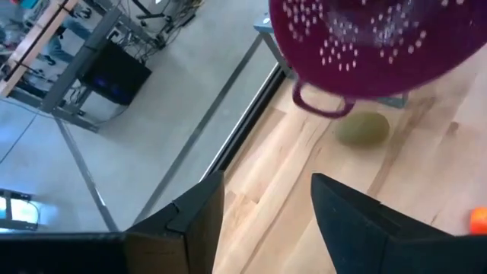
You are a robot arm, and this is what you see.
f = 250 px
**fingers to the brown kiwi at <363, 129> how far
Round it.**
approx. 26 cm

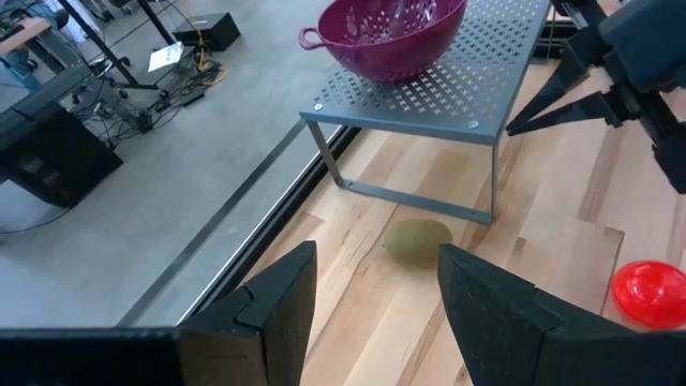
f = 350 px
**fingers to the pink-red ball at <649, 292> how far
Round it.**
approx. 29 cm

